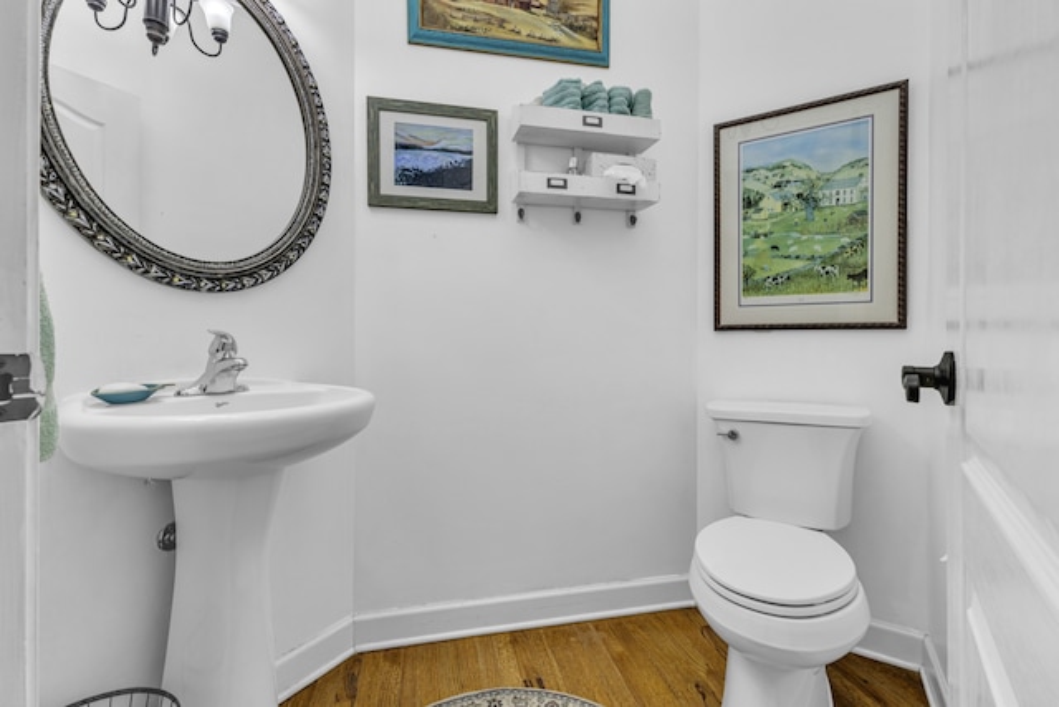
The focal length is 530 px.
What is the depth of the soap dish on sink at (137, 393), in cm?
107.9
